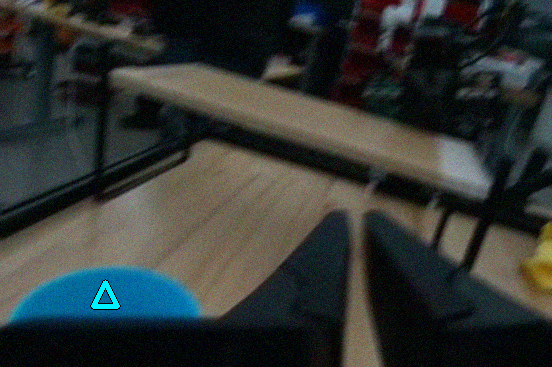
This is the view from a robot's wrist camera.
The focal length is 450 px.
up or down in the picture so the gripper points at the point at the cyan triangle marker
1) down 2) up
1) down
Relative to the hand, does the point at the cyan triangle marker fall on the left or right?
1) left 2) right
1) left
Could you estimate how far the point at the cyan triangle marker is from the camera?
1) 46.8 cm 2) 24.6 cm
2) 24.6 cm
